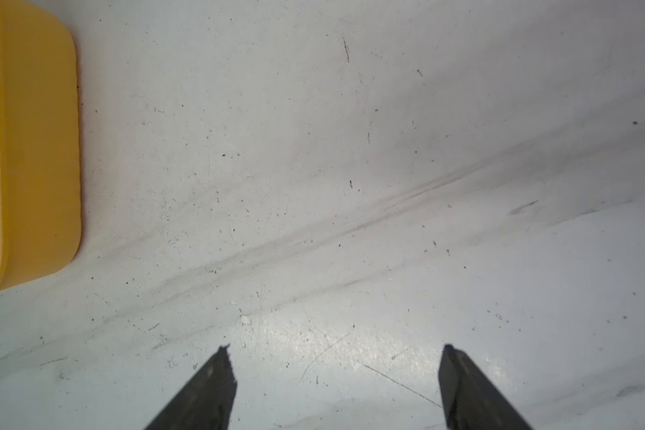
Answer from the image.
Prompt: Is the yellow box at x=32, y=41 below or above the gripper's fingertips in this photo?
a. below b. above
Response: b. above

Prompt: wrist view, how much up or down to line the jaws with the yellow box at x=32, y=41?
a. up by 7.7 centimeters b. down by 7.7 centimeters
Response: a. up by 7.7 centimeters

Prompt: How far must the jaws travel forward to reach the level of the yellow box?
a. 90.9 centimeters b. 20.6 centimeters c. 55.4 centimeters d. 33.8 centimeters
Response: b. 20.6 centimeters

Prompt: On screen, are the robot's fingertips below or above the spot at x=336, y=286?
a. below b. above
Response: a. below

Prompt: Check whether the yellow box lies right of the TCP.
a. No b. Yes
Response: a. No

